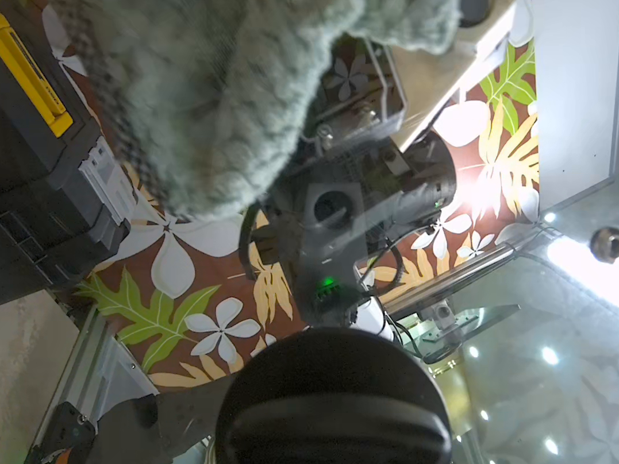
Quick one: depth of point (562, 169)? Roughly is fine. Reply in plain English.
The z-distance from the camera to point (562, 169) is 84 centimeters.
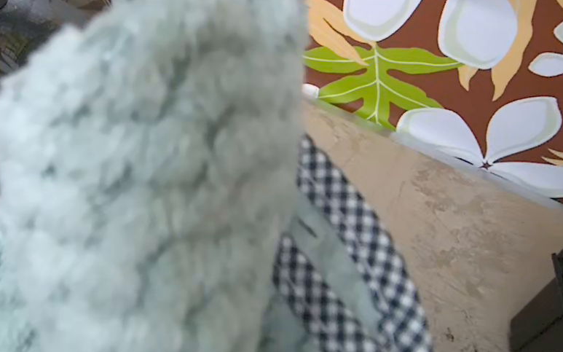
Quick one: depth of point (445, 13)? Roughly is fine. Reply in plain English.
The z-distance from the camera to point (445, 13) is 61 centimeters.
